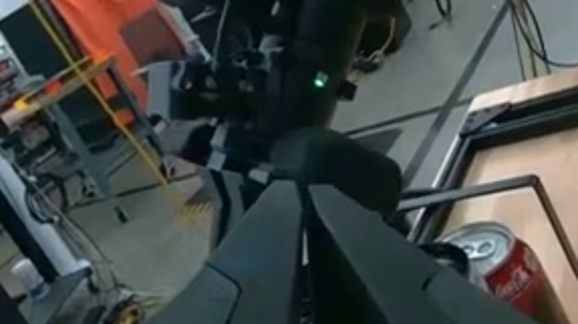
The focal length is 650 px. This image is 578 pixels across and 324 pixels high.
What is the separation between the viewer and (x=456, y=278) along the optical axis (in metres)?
0.073

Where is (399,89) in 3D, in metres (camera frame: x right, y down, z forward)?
(0.678, -0.454, 4.082)

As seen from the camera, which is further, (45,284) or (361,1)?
(45,284)

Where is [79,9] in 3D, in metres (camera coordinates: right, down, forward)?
(-1.623, -1.179, 4.860)

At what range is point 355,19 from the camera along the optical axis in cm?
38.6

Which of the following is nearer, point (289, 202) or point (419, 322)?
point (419, 322)

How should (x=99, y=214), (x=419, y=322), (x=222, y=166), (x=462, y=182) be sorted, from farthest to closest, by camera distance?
(x=99, y=214), (x=462, y=182), (x=222, y=166), (x=419, y=322)

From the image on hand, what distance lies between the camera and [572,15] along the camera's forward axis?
3180 mm

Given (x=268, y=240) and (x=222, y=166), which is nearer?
(x=268, y=240)

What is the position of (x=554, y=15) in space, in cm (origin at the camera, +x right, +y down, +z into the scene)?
(132.7, -74.0, 330.3)

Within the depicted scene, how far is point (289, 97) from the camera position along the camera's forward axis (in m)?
0.369

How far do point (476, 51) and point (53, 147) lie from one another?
305.9cm

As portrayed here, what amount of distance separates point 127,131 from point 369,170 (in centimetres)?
486.2

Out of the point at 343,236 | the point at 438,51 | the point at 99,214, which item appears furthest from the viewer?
the point at 99,214

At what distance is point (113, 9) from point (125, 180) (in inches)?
53.18

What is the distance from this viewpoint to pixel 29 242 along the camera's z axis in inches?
138.29

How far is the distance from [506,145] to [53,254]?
320.7 centimetres

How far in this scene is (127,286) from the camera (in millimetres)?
3393

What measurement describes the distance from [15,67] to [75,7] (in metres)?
0.648

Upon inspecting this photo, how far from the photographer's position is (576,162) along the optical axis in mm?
725

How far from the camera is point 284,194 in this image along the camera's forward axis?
0.101 metres

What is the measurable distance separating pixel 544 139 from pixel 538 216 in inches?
6.19

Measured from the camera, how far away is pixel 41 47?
467.4cm
